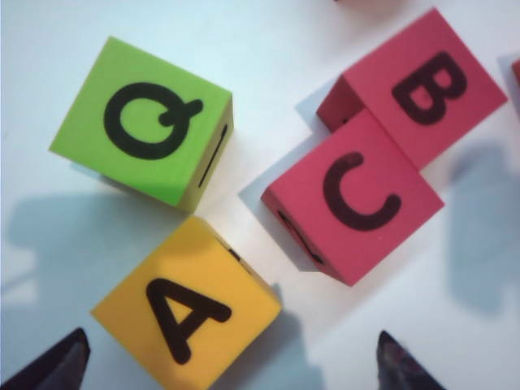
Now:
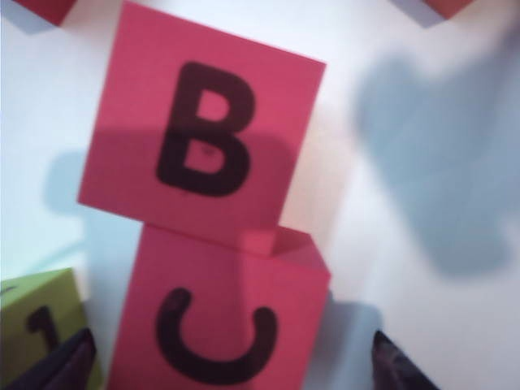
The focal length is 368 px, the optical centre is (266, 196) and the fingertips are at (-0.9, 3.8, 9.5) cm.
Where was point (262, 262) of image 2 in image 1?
[413, 172]
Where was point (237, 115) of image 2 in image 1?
[452, 90]
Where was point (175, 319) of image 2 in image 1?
[344, 169]
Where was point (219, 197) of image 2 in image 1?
[416, 123]
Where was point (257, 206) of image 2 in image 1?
[432, 140]
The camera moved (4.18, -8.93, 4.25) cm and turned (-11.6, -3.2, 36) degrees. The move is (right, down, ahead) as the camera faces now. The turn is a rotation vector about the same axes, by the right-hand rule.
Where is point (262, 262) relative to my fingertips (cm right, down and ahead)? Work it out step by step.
Match in image 1: (413, 172)
Lens distortion: small
Without the rotation = (413, 172) rotated by (11.6, 3.2, -36) degrees = (376, 2)
Parallax in y = 2 - 262 = -260 px
Pixels from centre = 2 - 196 = -194 px
Depth = (focal length * move down - pixels from centre * move ahead) / parallax = (368 * (-8.93) - (-194) * 4.25) / (-260) = (-3286.24 - (-824.5)) / (-260) = -2461.74 / (-260) = 9.5 cm
Right of the camera = (x - centre x) * depth / focal length = (262 - 266) * 9.5 / 368 = -0.1 cm
Down from the camera = (y - centre y) * depth / focal length = (262 - 196) * 9.5 / 368 = 1.7 cm
Offset = (right, down, depth) - fingertips = (-0.1, 1.7, 9.5) - (-0.9, 3.8, 9.5) = (0.8, -2.1, 0.0) cm
Is that point where the fingertips would close? no
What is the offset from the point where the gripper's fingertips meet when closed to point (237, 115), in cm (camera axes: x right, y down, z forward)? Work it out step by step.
Match in image 1: (452, 90)
Lens distortion: small
Without the rotation = (452, 90) rotated by (11.6, 3.2, -36) degrees = (363, -110)
Parallax in y = -110 - 115 = -225 px
Pixels from centre = -110 - 196 = -306 px
Depth = (focal length * move down - pixels from centre * move ahead) / parallax = (368 * (-8.93) - (-306) * 4.25) / (-225) = (-3286.24 - (-1300.5)) / (-225) = -1985.74 / (-225) = 8.8 cm
Right of the camera = (x - centre x) * depth / focal length = (237 - 266) * 8.8 / 368 = -0.7 cm
Down from the camera = (y - centre y) * depth / focal length = (115 - 196) * 8.8 / 368 = -1.9 cm
Offset = (right, down, depth) - fingertips = (-0.7, -1.9, 8.8) - (-0.9, 3.8, 9.5) = (0.2, -5.7, -0.7) cm
Is that point where the fingertips would close? no
